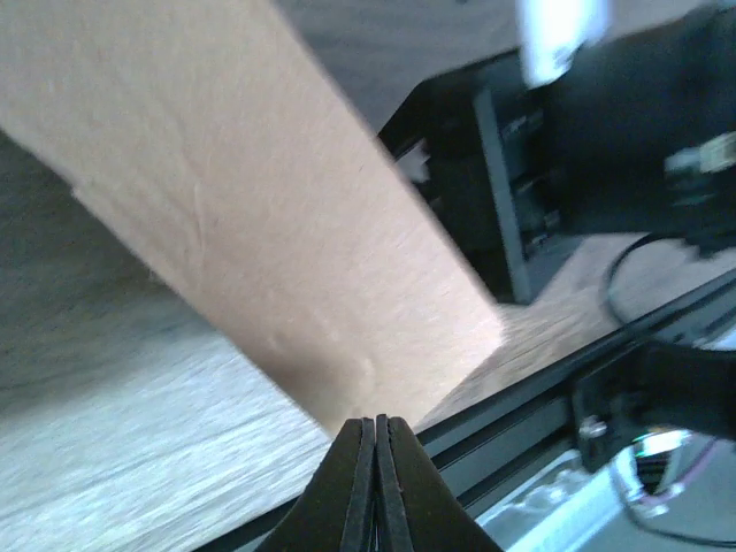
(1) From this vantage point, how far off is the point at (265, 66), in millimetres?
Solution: 90mm from the camera.
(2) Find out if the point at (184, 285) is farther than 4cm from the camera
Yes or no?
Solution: Yes.
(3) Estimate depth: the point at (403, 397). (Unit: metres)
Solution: About 0.112m.
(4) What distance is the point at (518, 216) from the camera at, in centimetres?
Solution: Looks like 12.3cm.
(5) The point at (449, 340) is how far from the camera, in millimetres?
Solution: Its depth is about 111mm.
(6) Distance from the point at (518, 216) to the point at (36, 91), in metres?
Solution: That's roughly 0.112m.
